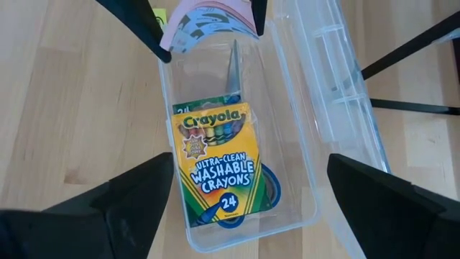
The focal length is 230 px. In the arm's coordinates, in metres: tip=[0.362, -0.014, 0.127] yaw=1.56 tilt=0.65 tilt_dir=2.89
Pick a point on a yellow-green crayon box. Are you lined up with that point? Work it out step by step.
Yellow-green crayon box: pixel (216, 162)
Spot straight below the gripper: (219, 179)
Gap right in the image: about -0.002 m
Gap up in the image: about 0.014 m
Image right, in the arm's axes = (cos(yaw), sin(yaw)) = (cos(1.56), sin(1.56)) = (0.011, 1.000)
Image up, in the arm's axes = (-sin(yaw), cos(yaw)) = (-1.000, 0.011)
Move = gap right * image right + gap up * image up = -0.002 * (0.011, 1.000) + 0.014 * (-1.000, 0.011) = (-0.014, -0.002) m
Goal = tip + move = (0.362, -0.014) + (-0.014, -0.002) = (0.348, -0.016) m
Length of the move = sqrt((-0.014)^2 + (-0.002)^2) = 0.014 m
Lined up (within 0.02 m)? 0.014 < 0.02, so yes
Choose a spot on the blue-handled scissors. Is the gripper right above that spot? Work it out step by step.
Blue-handled scissors: pixel (233, 65)
Spot straight below the gripper: (219, 179)
Gap right in the image: about 0.021 m
Gap up in the image: about 0.130 m
Image right, in the arm's axes = (cos(yaw), sin(yaw)) = (cos(1.56), sin(1.56)) = (0.011, 1.000)
Image up, in the arm's axes = (-sin(yaw), cos(yaw)) = (-1.000, 0.011)
Move = gap right * image right + gap up * image up = 0.021 * (0.011, 1.000) + 0.130 * (-1.000, 0.011) = (-0.130, 0.022) m
Goal = tip + move = (0.362, -0.014) + (-0.130, 0.022) = (0.232, 0.008) m
Length of the move = sqrt((-0.130)^2 + 0.022^2) = 0.132 m
Lined up (within 0.02 m)? 0.132 >= 0.02, so no
